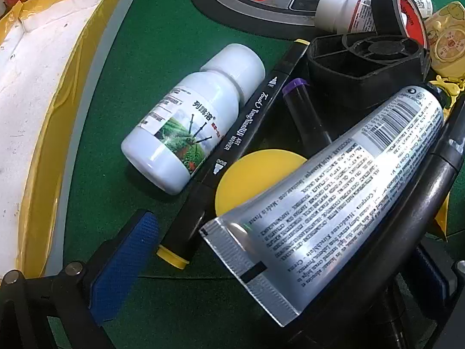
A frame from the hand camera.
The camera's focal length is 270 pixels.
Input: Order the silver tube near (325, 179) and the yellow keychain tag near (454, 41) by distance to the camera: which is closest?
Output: The silver tube is closer.
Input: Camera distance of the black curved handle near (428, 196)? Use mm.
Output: Looks like 69 mm.
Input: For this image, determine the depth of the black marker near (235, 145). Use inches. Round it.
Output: Maybe 4 in.
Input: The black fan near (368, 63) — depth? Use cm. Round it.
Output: The camera is 11 cm from the black fan near (368, 63).
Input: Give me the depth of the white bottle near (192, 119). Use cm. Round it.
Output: Its depth is about 10 cm.
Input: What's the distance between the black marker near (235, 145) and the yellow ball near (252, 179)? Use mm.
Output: Somewhere around 31 mm.
